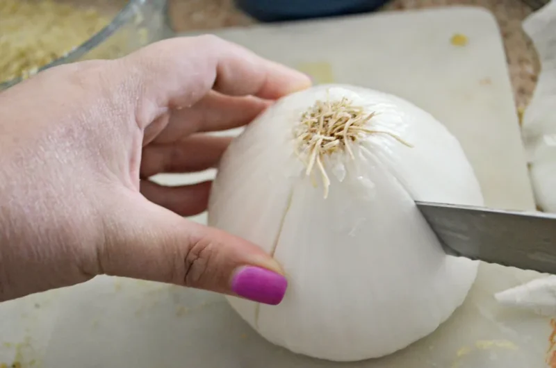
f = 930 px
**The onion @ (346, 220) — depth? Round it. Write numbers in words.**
thirty centimetres

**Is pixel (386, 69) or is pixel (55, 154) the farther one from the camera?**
pixel (386, 69)

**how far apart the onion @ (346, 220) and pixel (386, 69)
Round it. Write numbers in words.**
sixteen centimetres

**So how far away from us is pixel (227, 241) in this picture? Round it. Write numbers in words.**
thirty centimetres

